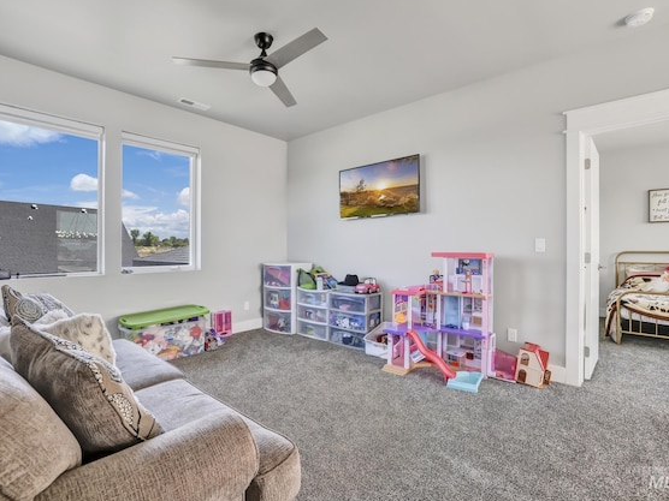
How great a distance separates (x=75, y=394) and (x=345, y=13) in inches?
98.6

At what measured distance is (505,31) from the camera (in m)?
2.45

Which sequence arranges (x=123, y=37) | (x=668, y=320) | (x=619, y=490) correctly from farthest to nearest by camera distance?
1. (x=668, y=320)
2. (x=123, y=37)
3. (x=619, y=490)

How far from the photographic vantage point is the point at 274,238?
4.76 metres

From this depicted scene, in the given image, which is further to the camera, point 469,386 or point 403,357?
point 403,357

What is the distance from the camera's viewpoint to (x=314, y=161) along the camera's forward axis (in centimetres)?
456

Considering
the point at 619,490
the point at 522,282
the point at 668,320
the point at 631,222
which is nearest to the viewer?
the point at 619,490

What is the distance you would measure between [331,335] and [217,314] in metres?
1.41

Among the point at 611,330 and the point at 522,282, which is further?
the point at 611,330

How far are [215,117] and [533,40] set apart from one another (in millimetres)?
3232

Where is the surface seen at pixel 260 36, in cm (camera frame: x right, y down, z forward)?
(-53, -154, 239)

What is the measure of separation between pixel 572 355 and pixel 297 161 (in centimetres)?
381

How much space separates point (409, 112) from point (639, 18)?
1827 mm

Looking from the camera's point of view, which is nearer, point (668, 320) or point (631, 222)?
point (668, 320)

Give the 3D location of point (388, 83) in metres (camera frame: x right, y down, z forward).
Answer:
(0.50, -1.58, 3.18)

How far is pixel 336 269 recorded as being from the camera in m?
4.32

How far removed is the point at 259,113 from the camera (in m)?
3.85

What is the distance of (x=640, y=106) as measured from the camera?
2464mm

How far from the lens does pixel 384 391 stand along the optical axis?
8.49 feet

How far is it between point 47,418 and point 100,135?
3.36m

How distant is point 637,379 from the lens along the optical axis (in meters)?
2.82

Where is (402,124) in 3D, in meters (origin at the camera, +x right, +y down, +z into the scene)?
(0.74, -1.39, 3.70)

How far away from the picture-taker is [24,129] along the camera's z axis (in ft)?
9.55
